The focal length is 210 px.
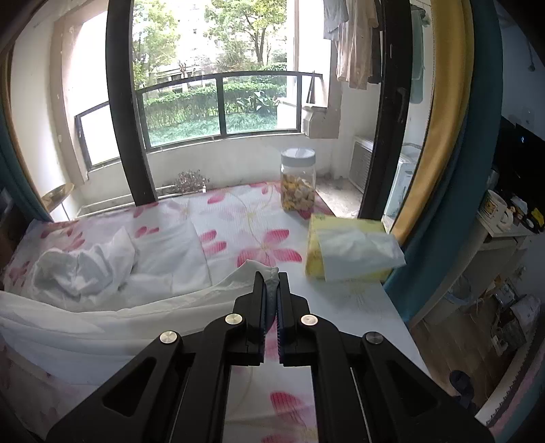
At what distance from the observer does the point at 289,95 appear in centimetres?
173.0

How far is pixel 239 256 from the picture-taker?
0.315m

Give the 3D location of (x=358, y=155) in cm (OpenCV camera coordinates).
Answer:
(87.5, -70.2, 189.4)

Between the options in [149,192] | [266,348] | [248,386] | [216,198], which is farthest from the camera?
[149,192]

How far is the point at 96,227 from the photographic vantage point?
0.391 m

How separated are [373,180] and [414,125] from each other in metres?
1.340

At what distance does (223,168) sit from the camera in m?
1.869

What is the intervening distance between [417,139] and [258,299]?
2.021 m

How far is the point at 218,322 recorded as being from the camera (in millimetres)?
76

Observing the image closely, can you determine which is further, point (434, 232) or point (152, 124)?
point (152, 124)

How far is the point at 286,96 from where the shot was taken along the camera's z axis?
1.734m

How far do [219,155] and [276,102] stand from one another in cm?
75.2

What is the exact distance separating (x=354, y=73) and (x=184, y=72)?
4.656ft

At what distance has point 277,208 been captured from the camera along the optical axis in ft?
1.356

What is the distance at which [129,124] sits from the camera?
39.7 centimetres

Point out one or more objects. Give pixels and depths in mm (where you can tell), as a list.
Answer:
- mug [494, 207]
- large white garment [103, 323]
- flowered bed sheet [238, 218]: 393 mm
- tissue pack [352, 248]: 243 mm
- jar [298, 184]: 378 mm

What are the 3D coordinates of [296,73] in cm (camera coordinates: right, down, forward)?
(23.8, -143.3, 158.3)

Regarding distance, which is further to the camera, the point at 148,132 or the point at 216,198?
the point at 148,132
